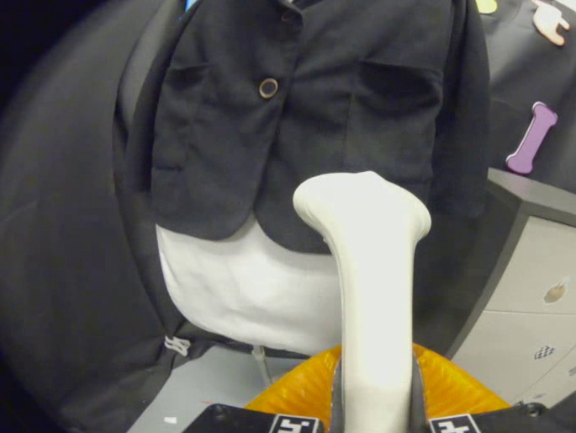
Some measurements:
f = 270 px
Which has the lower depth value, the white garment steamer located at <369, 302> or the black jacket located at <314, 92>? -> white garment steamer
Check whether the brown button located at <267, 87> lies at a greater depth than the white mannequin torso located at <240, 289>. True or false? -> False
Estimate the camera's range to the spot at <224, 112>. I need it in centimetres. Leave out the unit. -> 27.9
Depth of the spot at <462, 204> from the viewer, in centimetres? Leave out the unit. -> 26.7
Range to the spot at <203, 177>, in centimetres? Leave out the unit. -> 29.4
